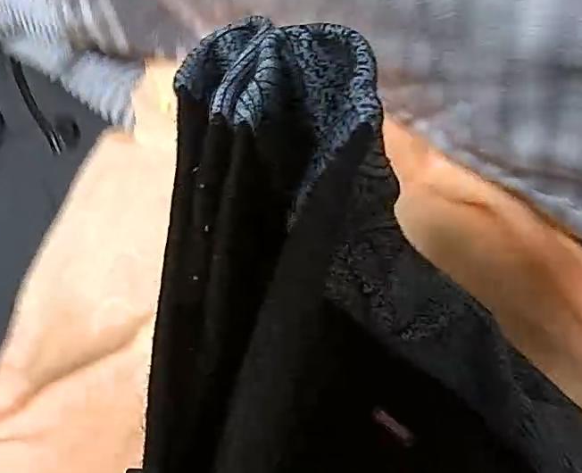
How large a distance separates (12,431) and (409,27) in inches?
13.78

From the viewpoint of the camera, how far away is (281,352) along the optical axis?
7.1 centimetres

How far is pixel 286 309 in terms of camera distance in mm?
71

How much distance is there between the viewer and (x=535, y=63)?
6.05 inches

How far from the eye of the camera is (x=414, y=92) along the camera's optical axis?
0.718ft

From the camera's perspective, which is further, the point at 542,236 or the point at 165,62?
the point at 165,62

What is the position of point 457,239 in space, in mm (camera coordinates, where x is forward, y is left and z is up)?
(244, -76, 1)

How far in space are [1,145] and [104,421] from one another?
0.266 metres

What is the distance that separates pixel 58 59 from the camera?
41.3 cm

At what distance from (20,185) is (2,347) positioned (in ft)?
0.425

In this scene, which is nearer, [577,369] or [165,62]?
[577,369]

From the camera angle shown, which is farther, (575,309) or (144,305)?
(144,305)

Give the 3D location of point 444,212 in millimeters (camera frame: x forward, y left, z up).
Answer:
(252, -72, 13)

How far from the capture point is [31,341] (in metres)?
0.338

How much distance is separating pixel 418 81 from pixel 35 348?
0.946 ft

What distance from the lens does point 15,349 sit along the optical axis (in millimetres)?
344

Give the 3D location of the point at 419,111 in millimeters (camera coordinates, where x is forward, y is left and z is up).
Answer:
(230, -56, 55)

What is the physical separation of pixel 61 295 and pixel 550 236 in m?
0.288

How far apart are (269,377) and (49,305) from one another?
0.310m

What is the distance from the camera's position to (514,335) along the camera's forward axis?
22.4 cm

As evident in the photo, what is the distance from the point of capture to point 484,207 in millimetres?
243
